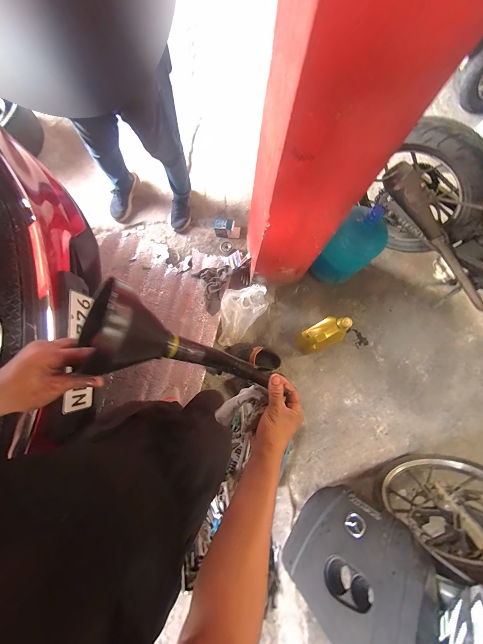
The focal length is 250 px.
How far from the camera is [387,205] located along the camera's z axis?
1109mm

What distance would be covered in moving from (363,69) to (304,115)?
10.3cm

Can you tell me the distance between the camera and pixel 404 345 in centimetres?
132.2

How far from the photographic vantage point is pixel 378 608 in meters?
0.754

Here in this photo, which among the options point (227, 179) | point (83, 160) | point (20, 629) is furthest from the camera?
point (227, 179)

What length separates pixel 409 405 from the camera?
1234mm

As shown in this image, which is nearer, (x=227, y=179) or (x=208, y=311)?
(x=208, y=311)

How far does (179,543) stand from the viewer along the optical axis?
467 millimetres

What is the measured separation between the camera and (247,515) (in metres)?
0.349

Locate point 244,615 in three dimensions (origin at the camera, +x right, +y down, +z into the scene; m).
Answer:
(0.003, 0.349, 0.295)

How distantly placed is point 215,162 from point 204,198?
540mm

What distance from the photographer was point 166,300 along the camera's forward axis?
4.500ft

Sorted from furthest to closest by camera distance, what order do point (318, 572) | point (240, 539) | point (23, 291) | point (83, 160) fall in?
point (83, 160), point (318, 572), point (23, 291), point (240, 539)

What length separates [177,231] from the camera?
4.805 ft

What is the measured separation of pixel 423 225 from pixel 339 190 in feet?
1.765

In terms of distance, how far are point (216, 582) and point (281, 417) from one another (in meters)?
0.217

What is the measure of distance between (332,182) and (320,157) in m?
0.083

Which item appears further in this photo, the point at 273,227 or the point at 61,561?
the point at 273,227

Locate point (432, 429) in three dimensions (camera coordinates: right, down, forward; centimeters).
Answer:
(93.4, 52.9, 121.7)

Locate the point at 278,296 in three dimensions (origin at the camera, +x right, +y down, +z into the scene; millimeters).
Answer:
(201, -142, 1356)

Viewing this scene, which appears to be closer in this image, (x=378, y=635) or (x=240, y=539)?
(x=240, y=539)

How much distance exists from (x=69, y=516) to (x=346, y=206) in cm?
99.7

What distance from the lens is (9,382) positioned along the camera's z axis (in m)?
0.293
